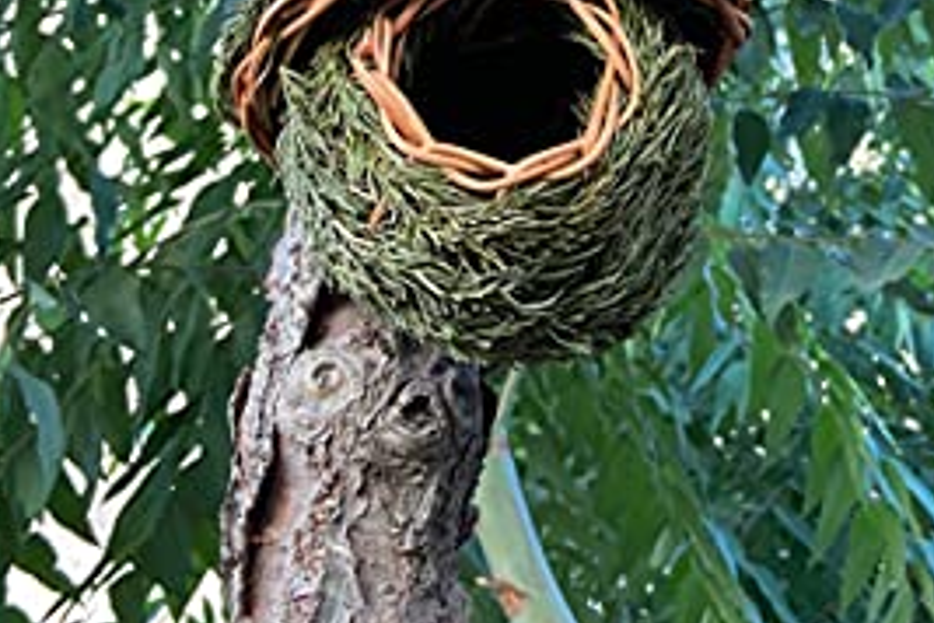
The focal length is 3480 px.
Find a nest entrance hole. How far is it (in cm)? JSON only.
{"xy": [501, 71], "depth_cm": 103.5}
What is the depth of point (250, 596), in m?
1.063
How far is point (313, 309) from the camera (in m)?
1.074
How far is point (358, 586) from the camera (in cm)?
105.0
